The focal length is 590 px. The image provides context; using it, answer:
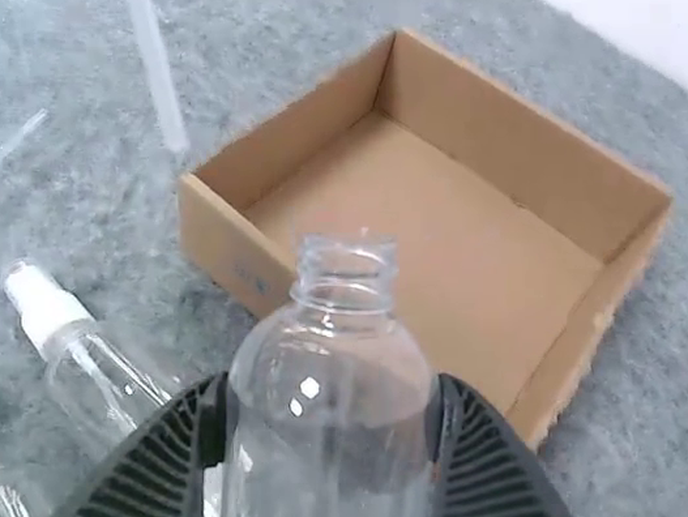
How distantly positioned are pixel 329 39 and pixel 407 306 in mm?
177

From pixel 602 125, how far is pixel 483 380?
0.185m

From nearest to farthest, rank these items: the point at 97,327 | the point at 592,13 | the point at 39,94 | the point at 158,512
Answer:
the point at 158,512, the point at 97,327, the point at 39,94, the point at 592,13

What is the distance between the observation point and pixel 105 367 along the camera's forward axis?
0.722 feet

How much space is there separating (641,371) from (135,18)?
311mm

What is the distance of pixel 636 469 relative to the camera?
0.781ft

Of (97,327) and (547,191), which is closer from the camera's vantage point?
(97,327)

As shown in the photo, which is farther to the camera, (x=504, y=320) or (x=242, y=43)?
(x=242, y=43)

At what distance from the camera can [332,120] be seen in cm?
28.7

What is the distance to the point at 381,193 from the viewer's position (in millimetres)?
290

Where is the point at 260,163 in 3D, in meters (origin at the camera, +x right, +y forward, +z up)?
(-0.036, 0.256, 0.041)

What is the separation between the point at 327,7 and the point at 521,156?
0.161 metres

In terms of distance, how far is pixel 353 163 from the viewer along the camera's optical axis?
0.296 m

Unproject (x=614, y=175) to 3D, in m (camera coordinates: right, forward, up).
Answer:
(0.118, 0.263, 0.036)

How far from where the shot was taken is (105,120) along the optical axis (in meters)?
0.284

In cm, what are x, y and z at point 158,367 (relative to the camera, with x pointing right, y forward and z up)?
(-7.1, 22.4, -4.2)

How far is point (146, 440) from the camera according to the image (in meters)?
0.099

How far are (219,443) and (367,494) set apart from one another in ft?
0.101

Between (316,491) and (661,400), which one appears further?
(661,400)

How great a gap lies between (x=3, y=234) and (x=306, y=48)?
0.621 feet

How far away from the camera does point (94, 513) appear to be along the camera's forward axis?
0.270 ft

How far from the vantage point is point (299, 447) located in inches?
4.34

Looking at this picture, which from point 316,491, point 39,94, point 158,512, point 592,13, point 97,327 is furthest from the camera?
point 592,13
